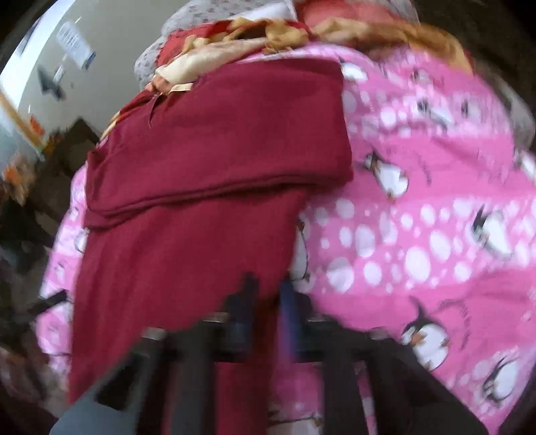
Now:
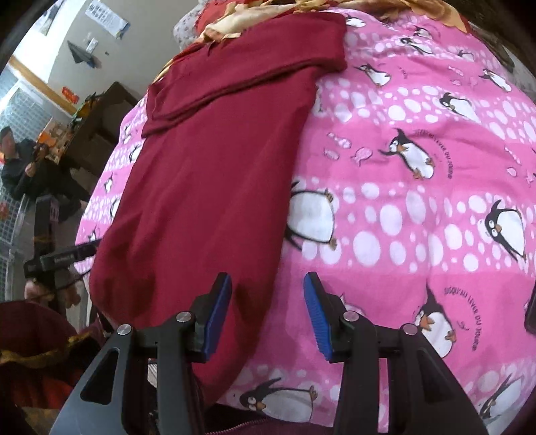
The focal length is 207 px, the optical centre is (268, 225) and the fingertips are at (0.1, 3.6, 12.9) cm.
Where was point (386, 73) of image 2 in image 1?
[401, 170]
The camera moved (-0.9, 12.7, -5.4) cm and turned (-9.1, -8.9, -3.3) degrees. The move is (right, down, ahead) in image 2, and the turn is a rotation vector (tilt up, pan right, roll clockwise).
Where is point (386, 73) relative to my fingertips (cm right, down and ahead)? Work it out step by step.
Match in image 1: (401, 170)
Lens distortion: too large to triangulate
Depth by eye ≈ 17.0 cm
Right of the camera ≈ 14.5 cm
Down from the camera ≈ -18.6 cm
Offset = (right, down, depth) − fingertips = (14.5, -18.6, 17.0) − (0.1, 3.6, 12.9) = (14.4, -22.2, 4.1) cm
Between the fingers? no
